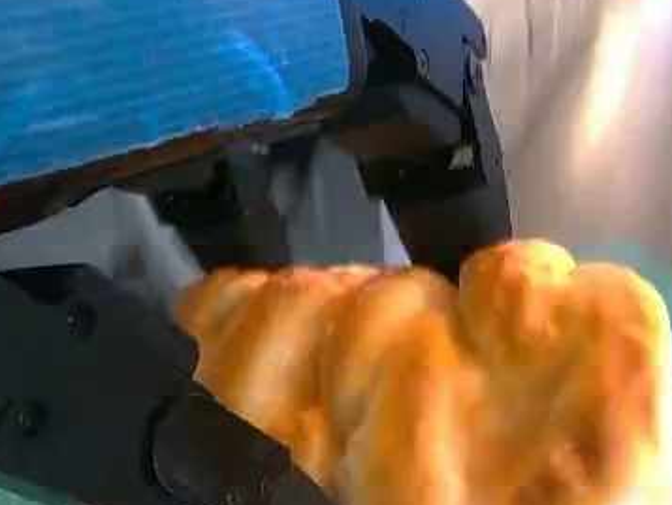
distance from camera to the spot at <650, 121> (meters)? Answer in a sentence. The depth at the spot at <650, 121> is 2.14 m.
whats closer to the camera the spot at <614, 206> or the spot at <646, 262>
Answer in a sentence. Looking at the spot at <614, 206> and the spot at <646, 262>, what sits nearer the lens is the spot at <646, 262>.
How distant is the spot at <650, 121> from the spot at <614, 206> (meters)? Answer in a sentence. Going straight from the spot at <614, 206> to the spot at <650, 121> covers 0.56 m.
